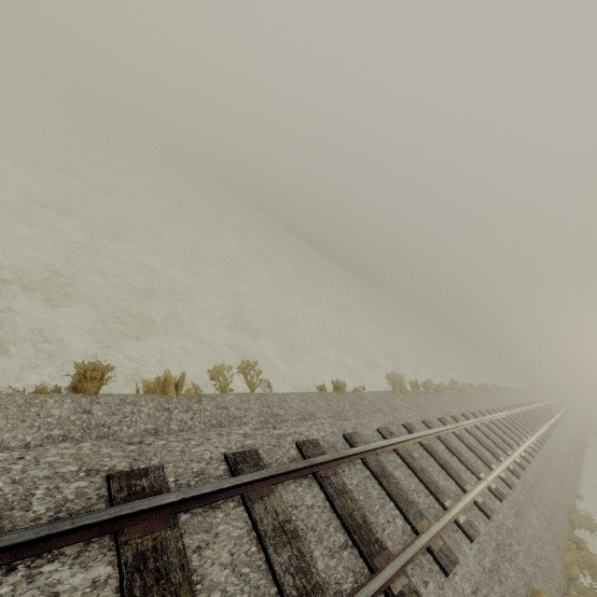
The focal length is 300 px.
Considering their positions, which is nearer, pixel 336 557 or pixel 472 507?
pixel 336 557

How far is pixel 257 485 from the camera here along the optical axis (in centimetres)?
387

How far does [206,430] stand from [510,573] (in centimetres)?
626

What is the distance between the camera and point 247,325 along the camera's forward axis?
1101cm

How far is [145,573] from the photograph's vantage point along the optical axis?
100 inches

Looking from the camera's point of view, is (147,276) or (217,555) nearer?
(217,555)

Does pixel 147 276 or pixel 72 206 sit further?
pixel 72 206

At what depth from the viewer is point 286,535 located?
3.52m

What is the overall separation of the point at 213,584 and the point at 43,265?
27.0 ft

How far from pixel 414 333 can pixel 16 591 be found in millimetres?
32331

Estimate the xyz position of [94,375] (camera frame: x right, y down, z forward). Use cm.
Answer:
(-285, 108, 418)

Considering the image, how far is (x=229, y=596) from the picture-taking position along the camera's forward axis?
2.78m

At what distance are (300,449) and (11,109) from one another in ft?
86.9

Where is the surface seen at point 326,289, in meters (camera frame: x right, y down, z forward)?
(2.30, -0.74, 25.00)

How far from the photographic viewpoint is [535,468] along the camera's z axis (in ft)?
37.7

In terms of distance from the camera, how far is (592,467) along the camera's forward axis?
2238 centimetres

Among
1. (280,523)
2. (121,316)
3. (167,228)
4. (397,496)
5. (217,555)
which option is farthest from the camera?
(167,228)

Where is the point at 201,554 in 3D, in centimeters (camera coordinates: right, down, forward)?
(-95, 252, 294)

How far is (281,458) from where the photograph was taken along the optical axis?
460 cm

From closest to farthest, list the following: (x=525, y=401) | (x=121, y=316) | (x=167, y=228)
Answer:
(x=121, y=316)
(x=167, y=228)
(x=525, y=401)

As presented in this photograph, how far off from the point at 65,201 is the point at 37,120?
46.1 feet
